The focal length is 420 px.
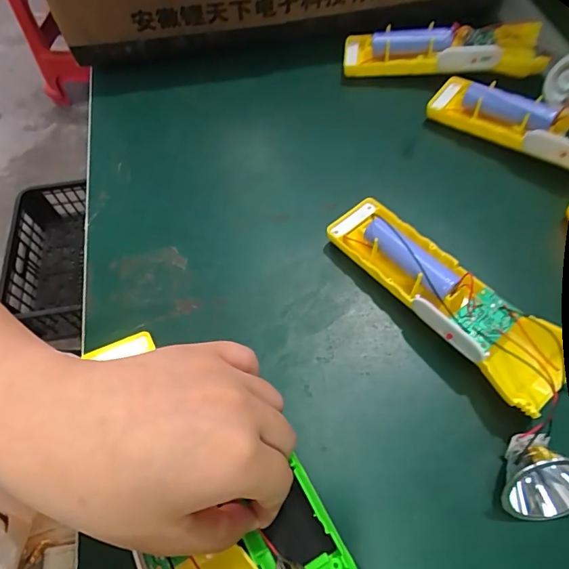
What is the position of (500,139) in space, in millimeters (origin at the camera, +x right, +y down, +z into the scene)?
(162, -108, 317)

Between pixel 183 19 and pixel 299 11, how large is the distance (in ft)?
0.335

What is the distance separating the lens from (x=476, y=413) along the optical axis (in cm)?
24.3

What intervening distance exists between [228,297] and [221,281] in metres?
0.014

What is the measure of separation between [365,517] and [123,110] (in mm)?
382

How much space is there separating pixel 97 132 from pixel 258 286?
0.215m

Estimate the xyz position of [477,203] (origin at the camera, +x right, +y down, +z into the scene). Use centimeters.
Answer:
(14.2, -6.0, 31.2)

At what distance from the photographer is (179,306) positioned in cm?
28.8

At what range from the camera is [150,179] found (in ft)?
1.140

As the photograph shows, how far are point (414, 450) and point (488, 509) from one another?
0.147 feet

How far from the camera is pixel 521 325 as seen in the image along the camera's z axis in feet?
0.768

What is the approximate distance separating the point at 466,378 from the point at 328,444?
8.9cm

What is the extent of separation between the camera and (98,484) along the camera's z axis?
0.489 feet

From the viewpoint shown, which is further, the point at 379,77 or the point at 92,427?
the point at 379,77

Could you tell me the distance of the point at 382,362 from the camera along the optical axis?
0.851 ft

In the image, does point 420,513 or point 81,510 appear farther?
point 420,513

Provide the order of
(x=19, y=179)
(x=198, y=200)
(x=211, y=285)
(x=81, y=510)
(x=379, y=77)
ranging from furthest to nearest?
(x=19, y=179)
(x=379, y=77)
(x=198, y=200)
(x=211, y=285)
(x=81, y=510)

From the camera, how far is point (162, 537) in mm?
164

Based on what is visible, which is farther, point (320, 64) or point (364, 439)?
point (320, 64)

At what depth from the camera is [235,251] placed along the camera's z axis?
308 millimetres

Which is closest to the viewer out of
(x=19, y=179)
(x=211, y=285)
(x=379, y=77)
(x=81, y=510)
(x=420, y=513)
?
(x=81, y=510)

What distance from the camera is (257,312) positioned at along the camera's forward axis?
0.283 metres

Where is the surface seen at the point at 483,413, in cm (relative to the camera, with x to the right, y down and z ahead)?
(11.3, 7.3, 24.1)
